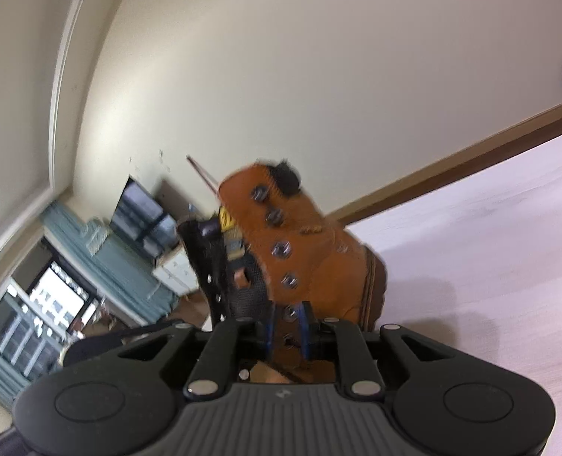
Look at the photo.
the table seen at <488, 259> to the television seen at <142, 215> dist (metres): 2.92
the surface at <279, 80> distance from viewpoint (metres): 1.49
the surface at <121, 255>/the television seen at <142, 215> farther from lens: surface at <121, 255>
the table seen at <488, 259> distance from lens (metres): 0.18
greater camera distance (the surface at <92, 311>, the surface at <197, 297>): surface at <92, 311>
